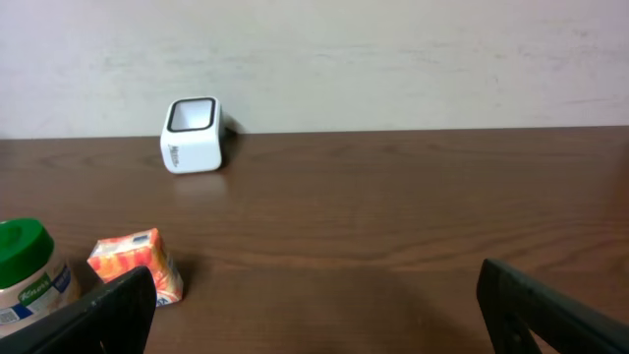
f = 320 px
* **required lateral move for the jar:** left
* **forward gap from the jaw tips along the gripper's pointing direction to the scanner:** 14.7 inches
* **tool tip to the jar along axis:** 4.8 inches
* **the scanner lateral side relative to the gripper:** left
